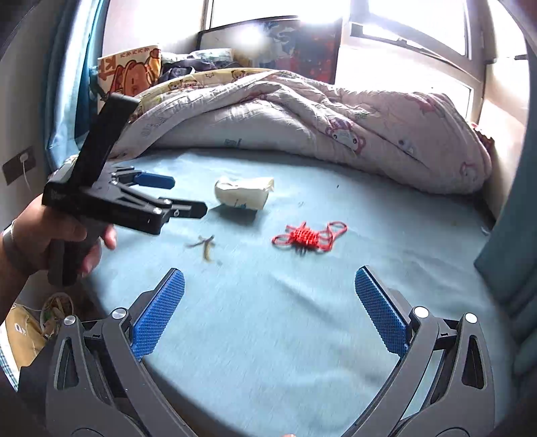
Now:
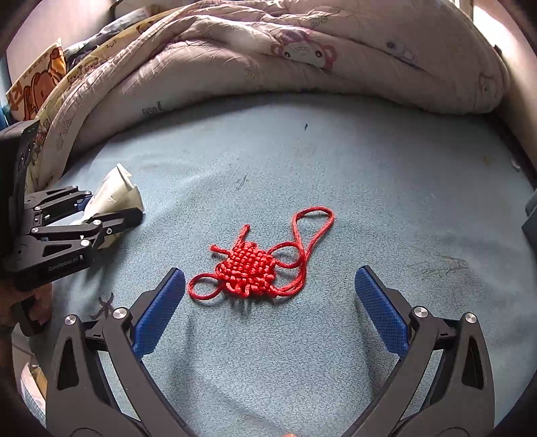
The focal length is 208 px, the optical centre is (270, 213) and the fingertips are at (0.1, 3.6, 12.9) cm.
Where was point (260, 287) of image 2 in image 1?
[312, 243]
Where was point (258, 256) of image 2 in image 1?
[311, 232]
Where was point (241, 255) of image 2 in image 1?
[303, 230]
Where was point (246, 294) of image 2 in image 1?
[306, 244]
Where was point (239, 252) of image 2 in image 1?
[302, 229]
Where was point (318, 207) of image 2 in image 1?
[340, 222]
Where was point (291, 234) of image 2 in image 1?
[326, 229]
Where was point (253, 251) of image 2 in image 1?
[309, 230]
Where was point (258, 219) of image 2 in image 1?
[310, 220]
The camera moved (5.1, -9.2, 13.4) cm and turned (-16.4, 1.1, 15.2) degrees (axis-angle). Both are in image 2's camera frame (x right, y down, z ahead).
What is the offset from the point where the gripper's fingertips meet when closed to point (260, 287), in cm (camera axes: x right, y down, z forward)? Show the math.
In image 1: (312, 243)
Lens distortion: small
With the camera's turn undone = (312, 243) rotated by (16.4, -1.1, -15.2) degrees = (307, 172)
Shift in y = 172 - 287 = -115 px
Pixels from centre = 172 - 213 = -41 px
Depth = (focal length × move down - pixels from centre × move ahead) / shift = (208 × (-9.2) - (-41) × 13.4) / (-115) = (-1913.6 - (-549.4)) / (-115) = -1364.2 / (-115) = 11.9 cm
Right of the camera ≈ -0.6 cm
Down from the camera ≈ 4.4 cm
From the fingertips = (right, down, depth) - fingertips = (-0.6, 4.4, 11.9) - (0.1, 3.6, 12.9) = (-0.7, 0.8, -1.0) cm
Would closing now pinch that exact spot? yes
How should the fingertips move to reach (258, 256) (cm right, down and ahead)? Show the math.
In image 1: (311, 232)
Lens distortion: small
With the camera's turn undone = (311, 232) rotated by (16.4, -1.1, -15.2) degrees = (303, 161)
Shift in y = 161 - 256 = -95 px
Pixels from centre = 161 - 213 = -52 px
Depth = (focal length × move down - pixels from centre × move ahead) / shift = (208 × (-9.2) - (-52) × 13.4) / (-95) = (-1913.6 - (-696.8)) / (-95) = -1216.8 / (-95) = 12.8 cm
Right of the camera = (x - centre x) × depth / focal length = (258 - 270) × 12.8 / 208 = -0.7 cm
Down from the camera = (y - centre y) × depth / focal length = (256 - 213) × 12.8 / 208 = 2.6 cm
From the fingertips = (right, down, depth) - fingertips = (-0.7, 2.6, 12.8) - (0.1, 3.6, 12.9) = (-0.8, -1.0, -0.1) cm
Would closing now pinch that exact spot? yes
